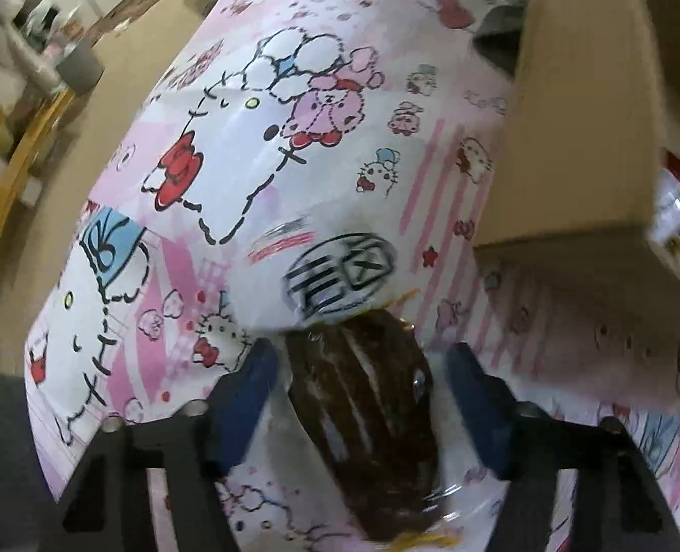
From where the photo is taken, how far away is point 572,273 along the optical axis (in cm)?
7.2

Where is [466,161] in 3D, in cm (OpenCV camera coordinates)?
(5.7, -5.2, 12.5)

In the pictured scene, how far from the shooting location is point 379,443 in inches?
3.55

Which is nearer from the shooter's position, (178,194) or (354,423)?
(354,423)

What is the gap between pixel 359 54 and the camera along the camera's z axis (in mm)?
143

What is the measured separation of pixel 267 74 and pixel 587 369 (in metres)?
0.219

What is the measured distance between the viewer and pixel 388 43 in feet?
0.474

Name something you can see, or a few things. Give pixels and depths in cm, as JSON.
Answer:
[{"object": "dark brown wrapped snack", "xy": [370, 430], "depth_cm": 9.1}, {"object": "pink cartoon-print bedsheet", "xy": [238, 147], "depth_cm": 12.9}, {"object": "cardboard box", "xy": [577, 147], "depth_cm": 4.7}]

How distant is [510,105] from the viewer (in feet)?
0.386

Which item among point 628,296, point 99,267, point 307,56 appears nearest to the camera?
point 628,296

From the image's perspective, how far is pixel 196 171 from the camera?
128 mm

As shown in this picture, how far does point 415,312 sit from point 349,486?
0.229 ft

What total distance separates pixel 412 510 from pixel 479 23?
0.922 ft

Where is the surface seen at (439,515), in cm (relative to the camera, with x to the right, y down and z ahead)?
(3.8, 9.7, 9.3)

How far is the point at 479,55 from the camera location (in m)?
0.141

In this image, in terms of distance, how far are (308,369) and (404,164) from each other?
3.57 inches

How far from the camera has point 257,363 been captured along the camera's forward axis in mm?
96

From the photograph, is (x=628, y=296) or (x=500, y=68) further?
(x=500, y=68)
